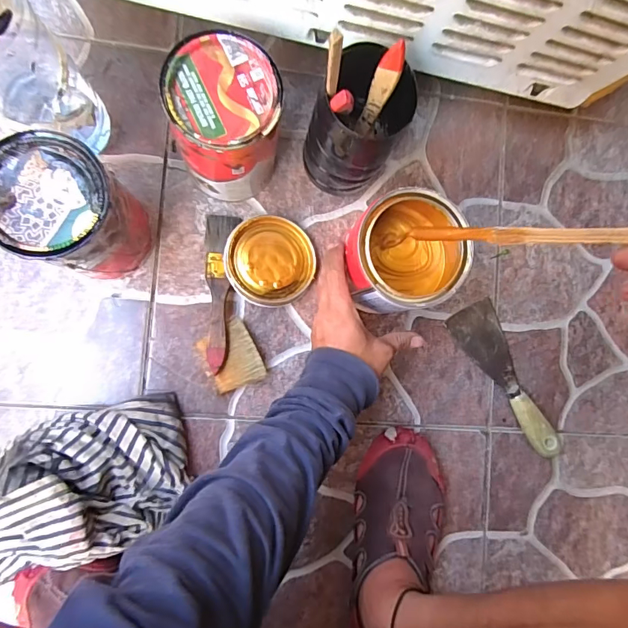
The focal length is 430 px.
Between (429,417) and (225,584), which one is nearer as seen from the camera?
(225,584)

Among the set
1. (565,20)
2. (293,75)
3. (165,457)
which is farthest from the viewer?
(293,75)

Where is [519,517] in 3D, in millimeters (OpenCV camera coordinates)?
(248, 245, 521)

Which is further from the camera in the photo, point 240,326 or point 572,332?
point 572,332

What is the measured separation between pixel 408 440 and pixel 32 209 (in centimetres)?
41.0

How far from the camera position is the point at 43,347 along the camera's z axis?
46.1 centimetres

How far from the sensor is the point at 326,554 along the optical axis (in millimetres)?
483

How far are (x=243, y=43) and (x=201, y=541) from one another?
0.371m

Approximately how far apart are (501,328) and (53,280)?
0.517 meters

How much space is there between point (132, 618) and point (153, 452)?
25.1 cm

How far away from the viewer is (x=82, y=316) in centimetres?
46.1

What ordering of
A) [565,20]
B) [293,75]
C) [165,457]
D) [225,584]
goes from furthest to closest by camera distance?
1. [293,75]
2. [165,457]
3. [565,20]
4. [225,584]

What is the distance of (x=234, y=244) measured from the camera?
1.536 ft

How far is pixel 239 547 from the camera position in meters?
0.247

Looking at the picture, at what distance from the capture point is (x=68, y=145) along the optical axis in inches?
13.49

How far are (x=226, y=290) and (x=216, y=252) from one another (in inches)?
1.71

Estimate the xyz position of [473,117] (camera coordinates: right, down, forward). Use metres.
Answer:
(0.196, -0.242, 0.532)

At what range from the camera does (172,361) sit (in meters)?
0.473

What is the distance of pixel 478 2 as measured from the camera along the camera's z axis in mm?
347

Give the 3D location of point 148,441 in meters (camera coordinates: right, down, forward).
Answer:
(-0.167, 0.129, 0.435)

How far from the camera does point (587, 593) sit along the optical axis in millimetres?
251

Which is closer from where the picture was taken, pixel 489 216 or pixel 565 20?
pixel 565 20

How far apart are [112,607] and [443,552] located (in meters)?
0.414
